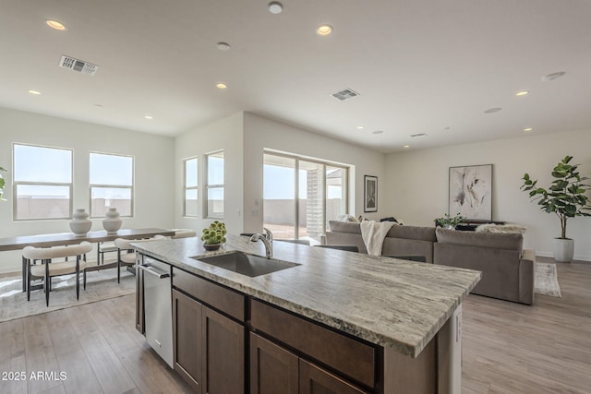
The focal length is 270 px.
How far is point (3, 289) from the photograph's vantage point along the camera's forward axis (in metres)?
3.81

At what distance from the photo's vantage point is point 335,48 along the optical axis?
2781 mm

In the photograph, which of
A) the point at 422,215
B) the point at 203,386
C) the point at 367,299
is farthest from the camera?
the point at 422,215

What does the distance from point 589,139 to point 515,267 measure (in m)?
4.94

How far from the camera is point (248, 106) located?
14.7 ft

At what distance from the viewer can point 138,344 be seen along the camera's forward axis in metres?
2.40

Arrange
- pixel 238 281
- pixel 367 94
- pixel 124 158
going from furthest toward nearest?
pixel 124 158 → pixel 367 94 → pixel 238 281

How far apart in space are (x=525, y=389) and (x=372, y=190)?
667cm

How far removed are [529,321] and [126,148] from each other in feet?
24.5

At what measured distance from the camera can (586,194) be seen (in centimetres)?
585

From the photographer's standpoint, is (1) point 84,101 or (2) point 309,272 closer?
(2) point 309,272

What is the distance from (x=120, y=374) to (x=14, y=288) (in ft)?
10.9

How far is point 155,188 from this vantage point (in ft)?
21.4

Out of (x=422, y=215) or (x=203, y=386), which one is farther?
(x=422, y=215)

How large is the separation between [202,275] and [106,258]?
552 centimetres

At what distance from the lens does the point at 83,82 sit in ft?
11.8

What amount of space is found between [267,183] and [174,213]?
9.52 ft

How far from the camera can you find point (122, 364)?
2125 mm

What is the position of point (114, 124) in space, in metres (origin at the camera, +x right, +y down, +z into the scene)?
(-3.80, -1.53, 5.59)

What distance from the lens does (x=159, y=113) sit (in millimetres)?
4914

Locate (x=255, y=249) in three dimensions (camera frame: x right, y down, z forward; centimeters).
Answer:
(-33, 43, 220)

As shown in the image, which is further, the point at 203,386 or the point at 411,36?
the point at 411,36

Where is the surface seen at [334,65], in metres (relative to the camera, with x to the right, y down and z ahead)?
(0.46, -1.53, 3.13)
